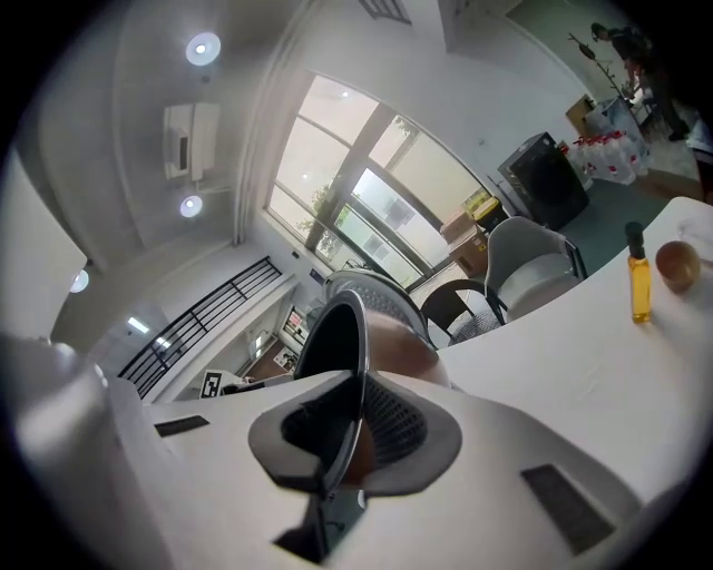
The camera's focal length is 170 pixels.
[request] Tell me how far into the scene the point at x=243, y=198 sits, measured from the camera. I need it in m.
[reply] 4.12 m
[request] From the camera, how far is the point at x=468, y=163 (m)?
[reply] 2.02 m
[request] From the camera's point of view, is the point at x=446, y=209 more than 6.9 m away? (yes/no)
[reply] no
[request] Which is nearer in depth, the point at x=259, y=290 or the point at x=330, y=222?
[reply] the point at x=330, y=222
